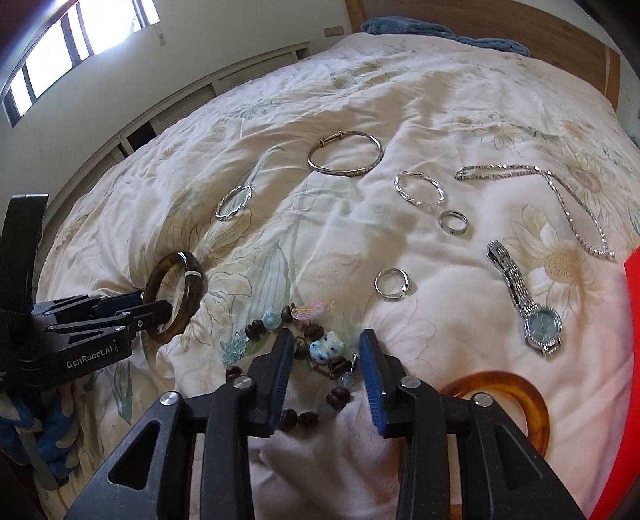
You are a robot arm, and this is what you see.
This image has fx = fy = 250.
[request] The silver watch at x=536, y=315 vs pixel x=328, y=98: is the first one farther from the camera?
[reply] no
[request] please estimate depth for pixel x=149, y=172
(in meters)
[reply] 0.305 m
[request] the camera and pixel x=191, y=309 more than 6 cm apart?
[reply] yes
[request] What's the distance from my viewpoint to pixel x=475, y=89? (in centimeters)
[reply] 28.6 cm
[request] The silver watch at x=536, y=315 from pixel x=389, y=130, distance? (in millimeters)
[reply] 217 mm
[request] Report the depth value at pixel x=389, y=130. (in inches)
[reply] 8.7 in
